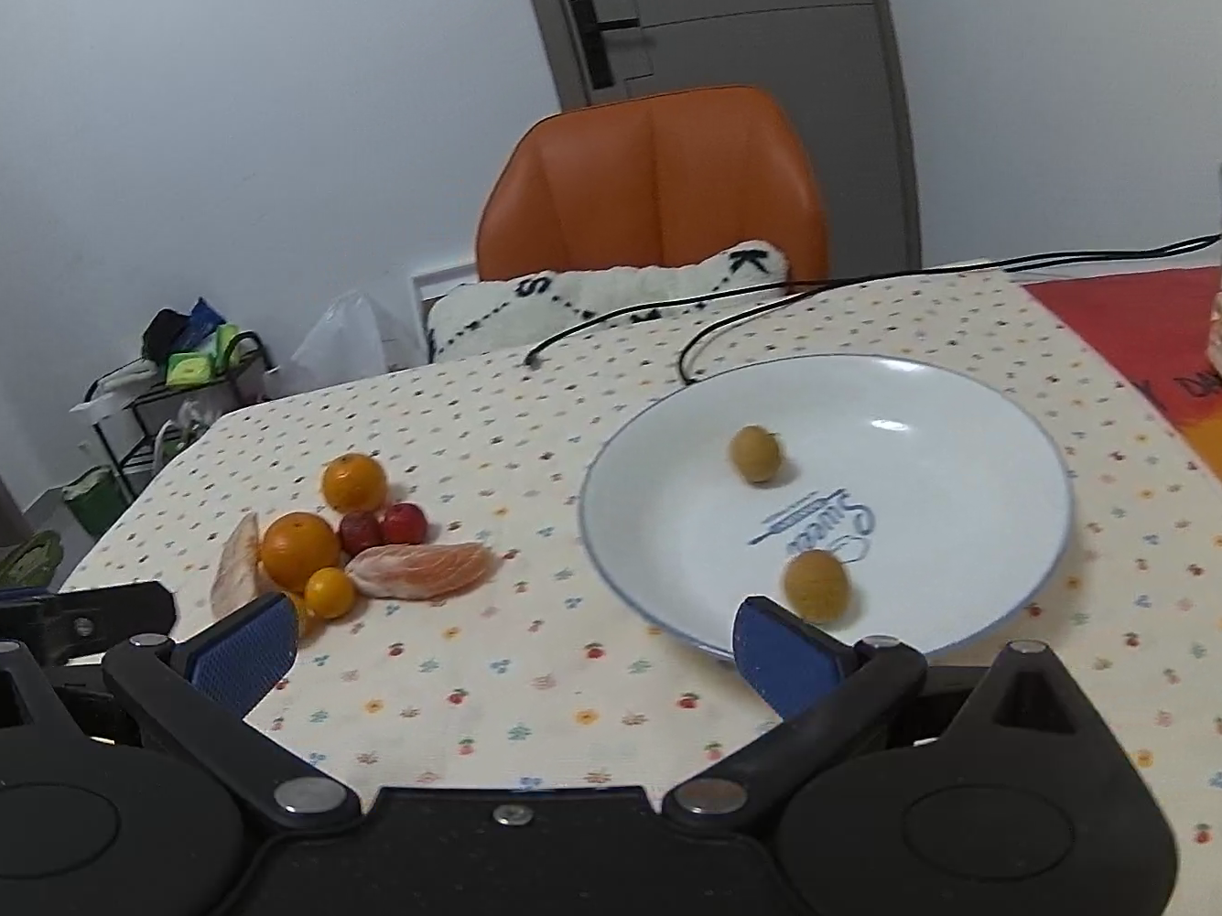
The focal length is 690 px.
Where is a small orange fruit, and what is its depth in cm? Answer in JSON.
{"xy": [353, 481], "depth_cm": 37.4}
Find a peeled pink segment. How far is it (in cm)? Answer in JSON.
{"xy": [389, 573], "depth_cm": 30.4}
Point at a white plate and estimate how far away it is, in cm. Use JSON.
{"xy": [913, 473], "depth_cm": 27.2}
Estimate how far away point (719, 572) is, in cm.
26.8
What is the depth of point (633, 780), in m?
0.200
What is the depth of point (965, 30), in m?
0.961
